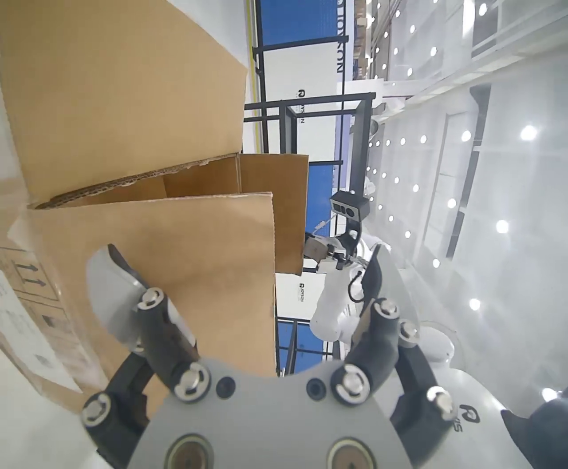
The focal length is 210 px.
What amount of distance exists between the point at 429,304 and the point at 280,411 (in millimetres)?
5805

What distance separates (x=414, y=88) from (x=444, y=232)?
11.100 feet

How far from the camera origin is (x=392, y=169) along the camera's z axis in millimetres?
6405

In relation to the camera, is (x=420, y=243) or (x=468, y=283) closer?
(x=468, y=283)

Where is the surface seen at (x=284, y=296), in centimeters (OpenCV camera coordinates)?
(21.8, 98.9, 365.6)

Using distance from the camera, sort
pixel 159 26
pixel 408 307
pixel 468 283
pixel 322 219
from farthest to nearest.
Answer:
pixel 468 283 > pixel 322 219 > pixel 159 26 > pixel 408 307

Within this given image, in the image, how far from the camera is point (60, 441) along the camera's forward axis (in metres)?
0.23

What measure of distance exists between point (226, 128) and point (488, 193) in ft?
17.27

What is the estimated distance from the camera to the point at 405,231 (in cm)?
575.5

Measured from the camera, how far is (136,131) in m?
0.14

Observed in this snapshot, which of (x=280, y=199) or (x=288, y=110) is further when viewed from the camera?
(x=288, y=110)

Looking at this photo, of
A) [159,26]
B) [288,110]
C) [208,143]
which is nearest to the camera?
[159,26]

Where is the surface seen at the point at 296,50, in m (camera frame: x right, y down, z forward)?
(0.304, -2.306, 2.504)

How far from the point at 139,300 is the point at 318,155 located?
314.5 centimetres

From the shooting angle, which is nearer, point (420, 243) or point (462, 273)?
point (462, 273)

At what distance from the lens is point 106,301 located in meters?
0.08

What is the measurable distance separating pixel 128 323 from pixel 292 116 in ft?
3.75

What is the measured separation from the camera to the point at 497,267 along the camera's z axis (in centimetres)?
342.5

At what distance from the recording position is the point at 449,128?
4474mm

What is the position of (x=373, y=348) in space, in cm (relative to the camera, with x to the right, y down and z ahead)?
(3.4, 3.7, 6.9)

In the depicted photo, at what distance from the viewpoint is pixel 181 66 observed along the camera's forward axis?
0.529 ft

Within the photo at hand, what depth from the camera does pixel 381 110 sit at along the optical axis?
220.61 inches

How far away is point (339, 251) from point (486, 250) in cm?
499.1
